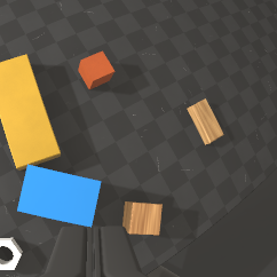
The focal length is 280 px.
the point at <182, 215> z-depth = 394 millimetres.
the cube at <142, 218> z-depth = 334 millimetres.
the point at <120, 179> z-depth = 375 millimetres.
